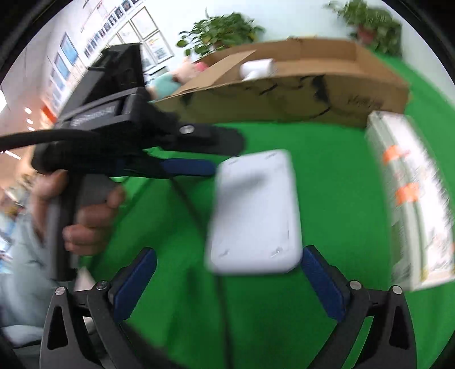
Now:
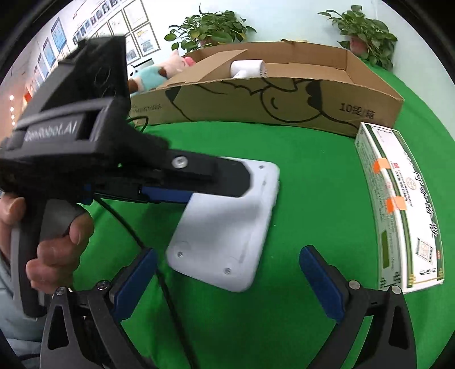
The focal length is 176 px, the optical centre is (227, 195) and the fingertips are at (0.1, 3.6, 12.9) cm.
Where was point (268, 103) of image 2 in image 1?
[276, 101]
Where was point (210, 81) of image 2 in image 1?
[221, 85]
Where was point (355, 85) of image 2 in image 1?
[359, 77]
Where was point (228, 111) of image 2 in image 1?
[241, 111]
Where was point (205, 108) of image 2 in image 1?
[217, 111]
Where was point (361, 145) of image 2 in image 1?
[370, 136]
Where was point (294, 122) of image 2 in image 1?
[305, 118]
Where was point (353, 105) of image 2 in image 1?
[360, 96]
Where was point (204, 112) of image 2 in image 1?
[217, 115]
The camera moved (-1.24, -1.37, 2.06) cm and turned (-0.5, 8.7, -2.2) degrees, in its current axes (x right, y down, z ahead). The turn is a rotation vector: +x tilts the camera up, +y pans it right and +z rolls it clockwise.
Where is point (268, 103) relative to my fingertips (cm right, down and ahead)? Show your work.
Same point in image 1: (276, 101)
Lens distortion: too large to triangulate
Depth by eye ≈ 18.3 cm
Right of the camera ≈ 4.8 cm
Down from the camera ≈ -11.0 cm
From the fingertips = (right, down, depth) − fingertips = (4.8, -11.0, 18.3) − (0.1, 3.6, 12.9) = (4.7, -14.6, 5.4) cm
Between the fingers? no
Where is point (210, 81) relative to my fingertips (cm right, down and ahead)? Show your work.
Same point in image 1: (221, 85)
Lens distortion: too large to triangulate
Depth by eye ≈ 17.9 cm
Right of the camera ≈ -2.1 cm
Down from the camera ≈ -13.9 cm
From the fingertips = (right, down, depth) − fingertips = (-2.1, -13.9, 17.9) − (0.1, 3.6, 12.9) = (-2.2, -17.5, 5.0) cm
Between the fingers? no
